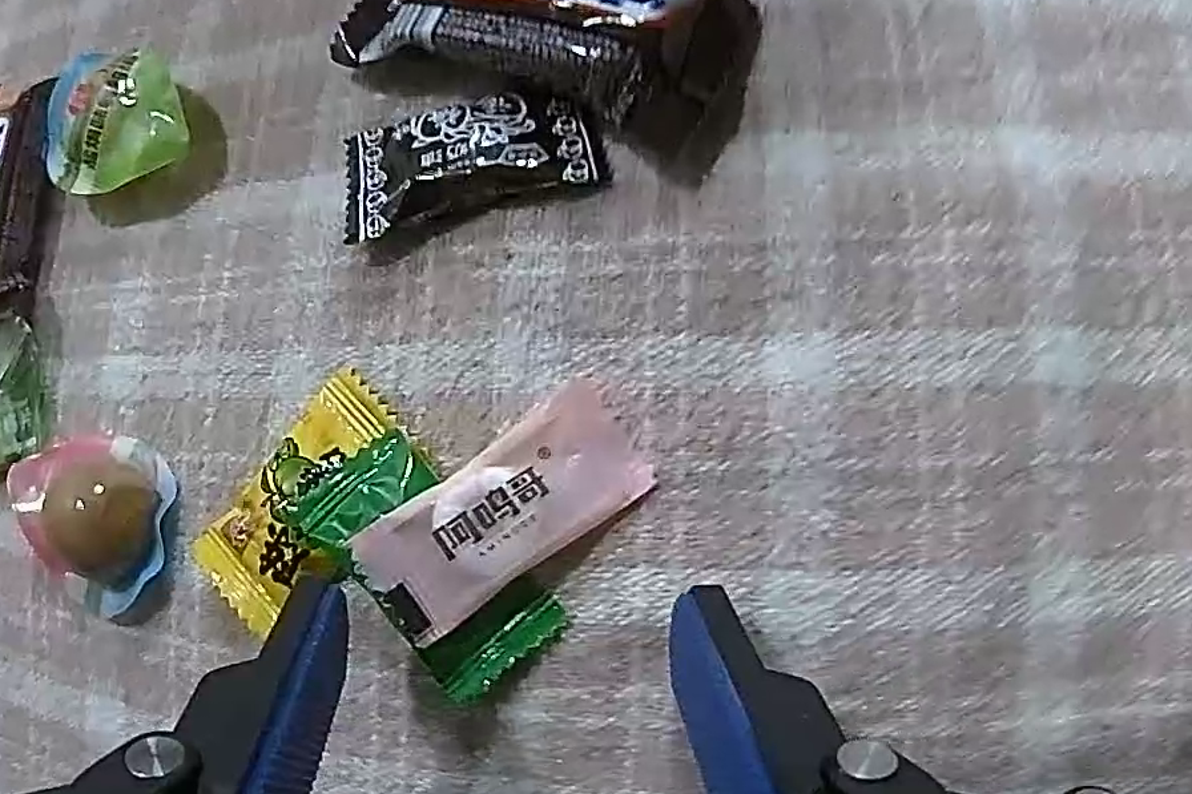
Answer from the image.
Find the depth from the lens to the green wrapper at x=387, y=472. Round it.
0.14 meters or so.

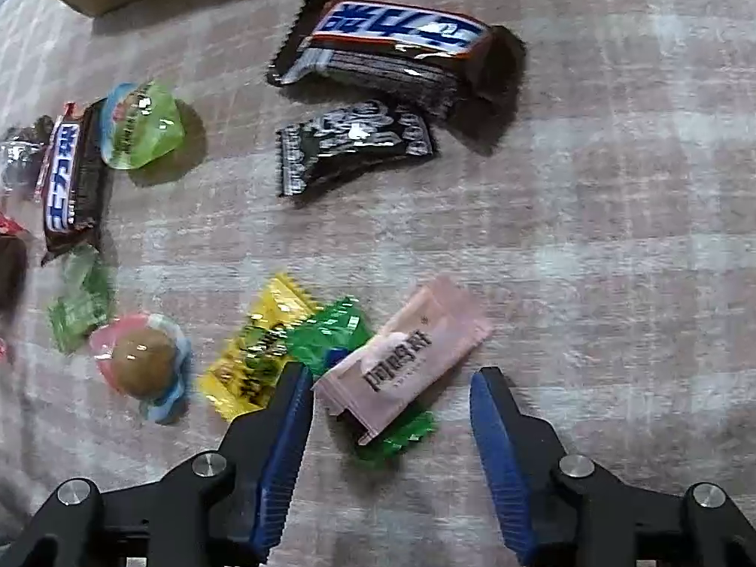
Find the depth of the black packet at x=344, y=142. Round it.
0.14 meters or so.

